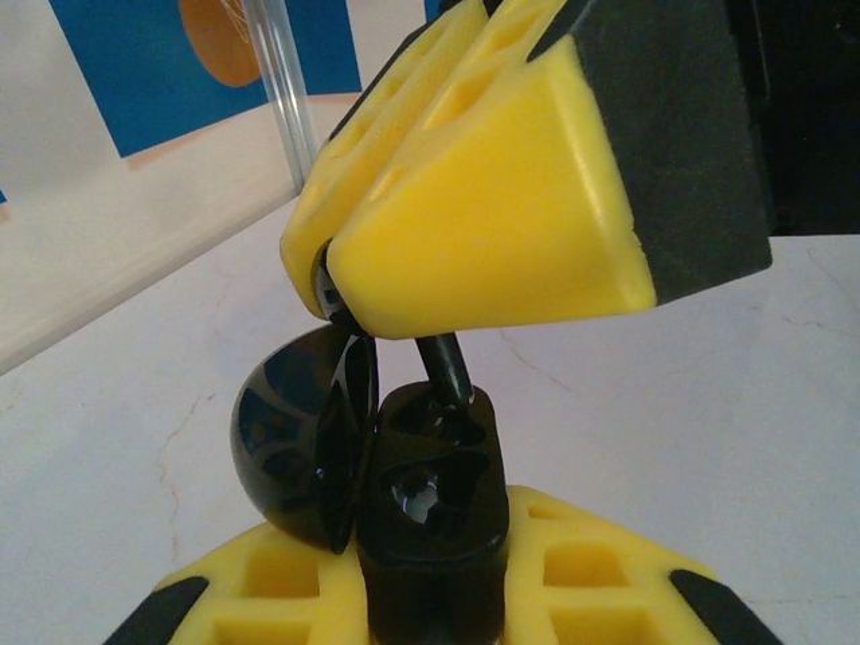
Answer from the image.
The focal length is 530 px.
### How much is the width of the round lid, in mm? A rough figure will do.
21 mm.

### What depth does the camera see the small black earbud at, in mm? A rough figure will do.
85 mm.

